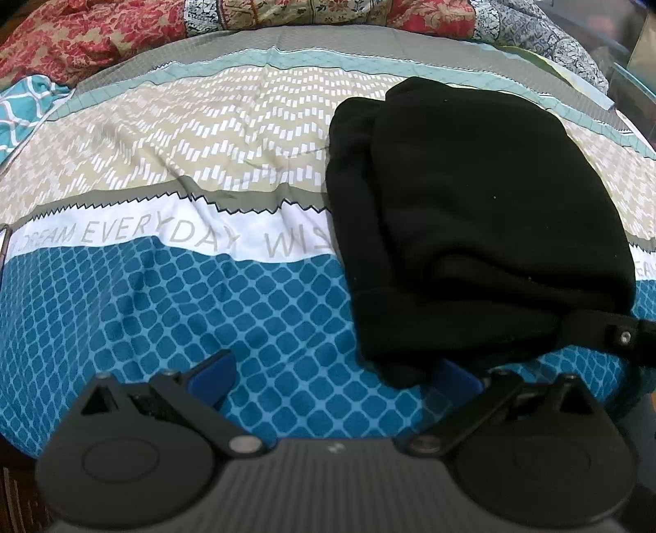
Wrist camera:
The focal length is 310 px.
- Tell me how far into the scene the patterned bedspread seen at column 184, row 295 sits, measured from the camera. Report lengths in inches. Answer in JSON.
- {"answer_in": 6.1}
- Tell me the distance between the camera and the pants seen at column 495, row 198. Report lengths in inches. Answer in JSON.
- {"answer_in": 5.5}
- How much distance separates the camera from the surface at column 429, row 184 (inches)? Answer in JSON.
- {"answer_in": 5.9}
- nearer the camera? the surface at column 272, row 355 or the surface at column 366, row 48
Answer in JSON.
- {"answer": "surface at column 272, row 355"}
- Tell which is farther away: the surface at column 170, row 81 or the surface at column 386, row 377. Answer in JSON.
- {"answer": "surface at column 170, row 81"}
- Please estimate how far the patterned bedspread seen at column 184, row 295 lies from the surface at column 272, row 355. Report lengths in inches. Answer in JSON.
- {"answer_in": 2.4}
